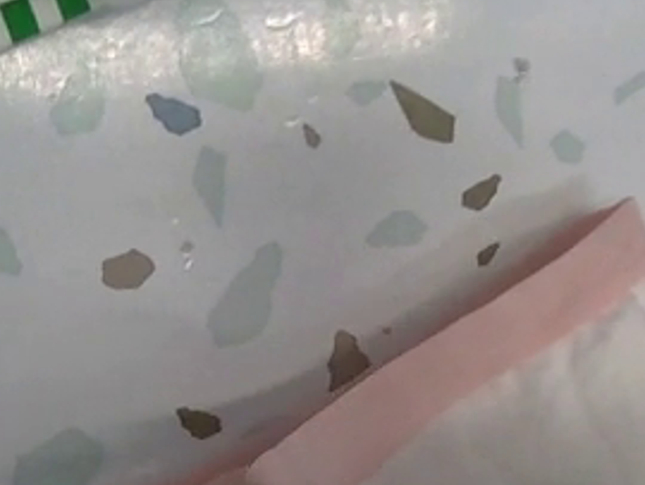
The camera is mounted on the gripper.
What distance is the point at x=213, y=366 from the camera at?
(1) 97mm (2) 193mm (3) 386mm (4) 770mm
2
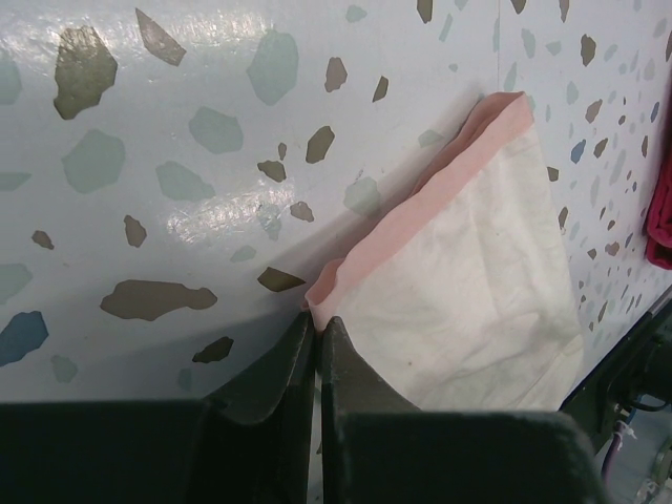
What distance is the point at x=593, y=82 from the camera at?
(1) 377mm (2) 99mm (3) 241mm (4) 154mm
3
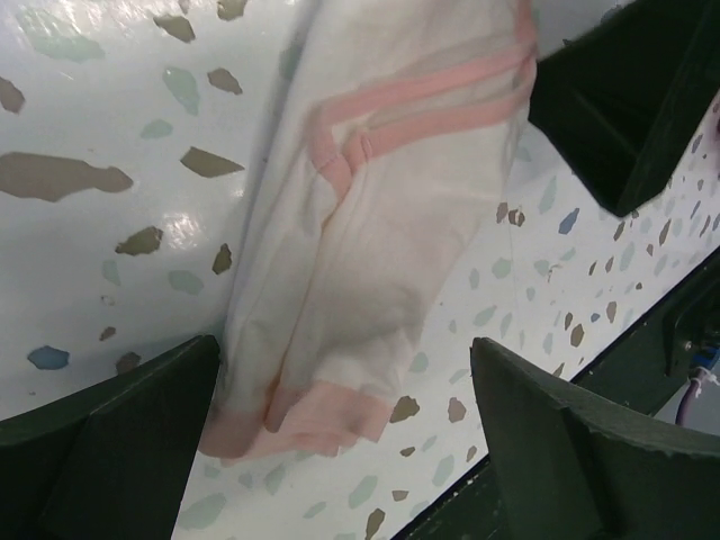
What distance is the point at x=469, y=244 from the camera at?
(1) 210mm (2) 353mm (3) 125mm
1
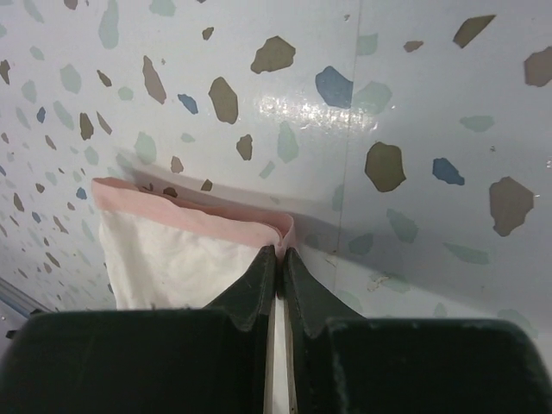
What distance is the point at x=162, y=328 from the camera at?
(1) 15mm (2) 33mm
2
